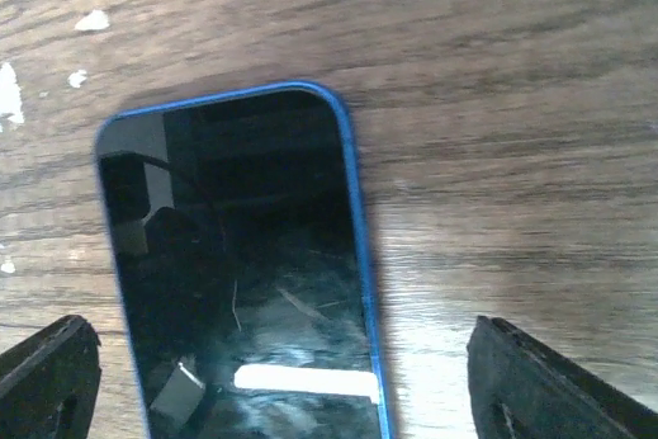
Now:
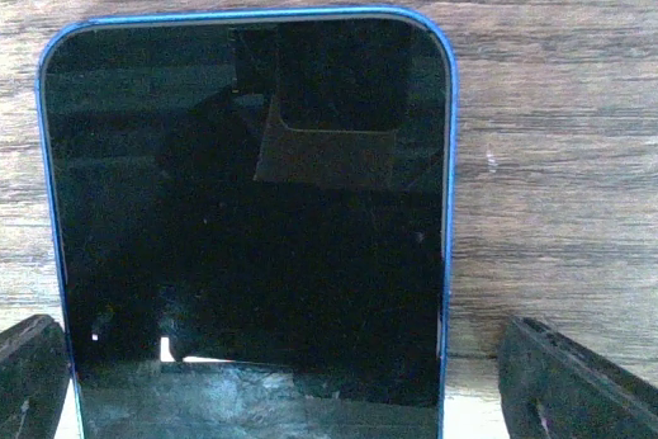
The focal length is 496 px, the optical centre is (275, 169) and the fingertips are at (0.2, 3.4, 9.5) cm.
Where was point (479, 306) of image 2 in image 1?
[414, 306]
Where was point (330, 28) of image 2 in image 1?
[257, 101]
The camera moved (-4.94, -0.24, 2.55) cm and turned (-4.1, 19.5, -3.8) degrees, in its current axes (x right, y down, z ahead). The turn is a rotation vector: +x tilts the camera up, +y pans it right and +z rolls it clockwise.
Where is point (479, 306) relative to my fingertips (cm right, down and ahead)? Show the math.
Match in image 1: (414, 306)
Lens distortion: small
Corrected for the turn = (414, 306) rotated by (4.1, -19.5, 3.8) degrees = (233, 267)
Disparity in x = 233 - 479 = -246 px
Pixels from centre = 233 - 275 = -42 px
Depth = (focal length · move right - pixels from centre · move ahead) / disparity = (496 · (-4.94) - (-42) · 2.55) / (-246) = (-2450.24 - (-107.1)) / (-246) = -2343.14 / (-246) = 9.5 cm
Right of the camera = (x - centre x) · depth / focal length = (479 - 275) · 9.5 / 496 = 3.9 cm
Down from the camera = (y - centre y) · depth / focal length = (306 - 169) · 9.5 / 496 = 2.6 cm
From the fingertips = (right, down, depth) - fingertips = (3.9, 2.6, 9.5) - (0.2, 3.4, 9.5) = (3.7, -0.8, 0.0) cm
Is that point where the fingertips would close? maybe
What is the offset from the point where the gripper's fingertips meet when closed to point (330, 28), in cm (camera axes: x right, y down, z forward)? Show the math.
Match in image 1: (257, 101)
Lens distortion: small
Corrected for the turn = (257, 101) rotated by (4.1, -19.5, 3.8) degrees = (84, 51)
Disparity in x = 84 - 330 = -246 px
Pixels from centre = 84 - 275 = -191 px
Depth = (focal length · move right - pixels from centre · move ahead) / disparity = (496 · (-4.94) - (-191) · 2.55) / (-246) = (-2450.24 - (-487.05)) / (-246) = -1963.19 / (-246) = 8.0 cm
Right of the camera = (x - centre x) · depth / focal length = (330 - 275) · 8.0 / 496 = 0.9 cm
Down from the camera = (y - centre y) · depth / focal length = (28 - 169) · 8.0 / 496 = -2.3 cm
From the fingertips = (right, down, depth) - fingertips = (0.9, -2.3, 8.0) - (0.2, 3.4, 9.5) = (0.7, -5.7, -1.5) cm
Is that point where the fingertips would close? no
